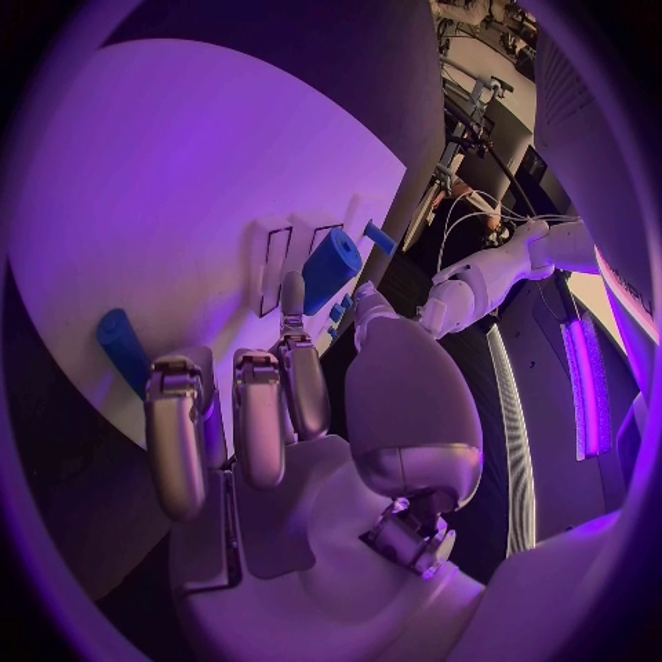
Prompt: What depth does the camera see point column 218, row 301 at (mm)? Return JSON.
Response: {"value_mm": 101}

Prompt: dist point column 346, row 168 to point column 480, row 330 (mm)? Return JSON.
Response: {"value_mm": 3283}

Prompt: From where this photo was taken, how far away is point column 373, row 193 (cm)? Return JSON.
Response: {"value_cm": 19.7}

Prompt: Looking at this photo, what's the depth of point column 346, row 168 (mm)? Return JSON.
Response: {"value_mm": 131}

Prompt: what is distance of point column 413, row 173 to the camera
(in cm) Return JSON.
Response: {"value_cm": 29.9}

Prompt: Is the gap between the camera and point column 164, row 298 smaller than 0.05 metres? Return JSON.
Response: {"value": false}

